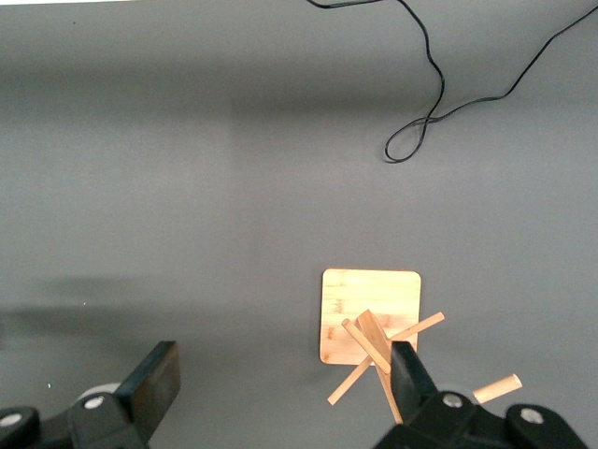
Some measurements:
In the comparison between the wooden rack at pixel x=374, y=328 and pixel x=68, y=165, the closer to the camera is the wooden rack at pixel x=374, y=328.
The front-to-back separation from pixel x=425, y=427 back to pixel x=524, y=79 is four hundred ninety millimetres.
The distance from the camera to pixel x=149, y=188 is six hundred eight millimetres.
From the lens, pixel x=355, y=310 is about five hundred ninety-nine millimetres away.
Looking through the camera, pixel x=88, y=36 is about five hundred ninety-six millimetres away.
Pixel x=291, y=182 appears at a camera distance of six hundred two millimetres.
